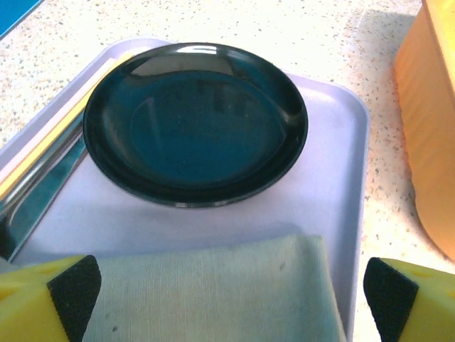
Q1. The pale folded cloth @ (214, 292) is staying where it is; to get the lavender tray @ (341, 179) there, must it go farther from the camera or closer to it?
Options: farther | closer
A1. closer

Q2. Seen from the camera, does the black bowl @ (195, 121) appear farther or closer than the pale folded cloth @ (214, 292)?
Options: farther | closer
A2. farther

Q3. Horizontal direction for moving the lavender tray @ (341, 179) to the pale folded cloth @ (214, 292)? (left/right)
Options: left | right
A3. left

